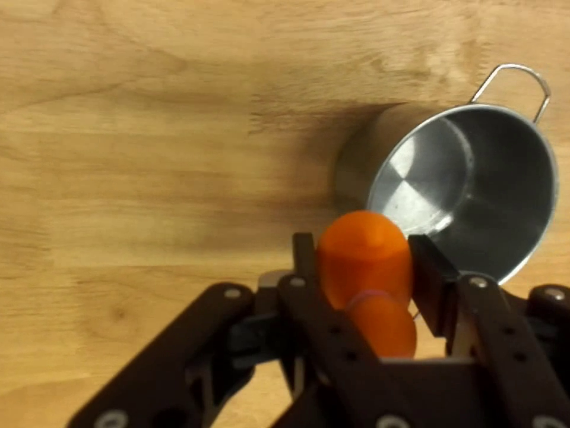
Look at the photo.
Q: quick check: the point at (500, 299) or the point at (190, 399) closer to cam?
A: the point at (190, 399)
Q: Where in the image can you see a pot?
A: (517, 179)
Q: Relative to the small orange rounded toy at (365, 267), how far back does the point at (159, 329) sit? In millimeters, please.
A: 133mm
